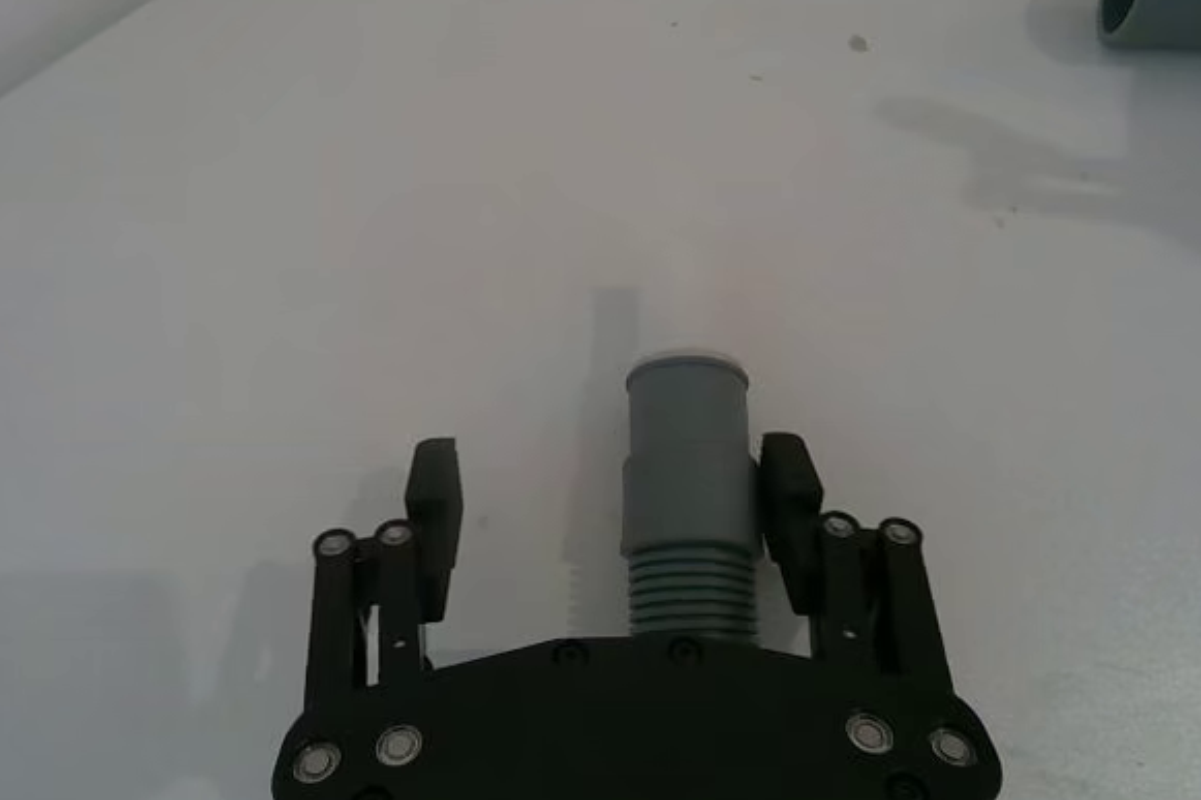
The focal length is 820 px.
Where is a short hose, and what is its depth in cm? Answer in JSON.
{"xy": [691, 515], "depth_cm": 15.3}
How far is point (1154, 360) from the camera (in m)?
0.186
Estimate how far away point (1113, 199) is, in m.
0.205
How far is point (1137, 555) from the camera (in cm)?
16.5
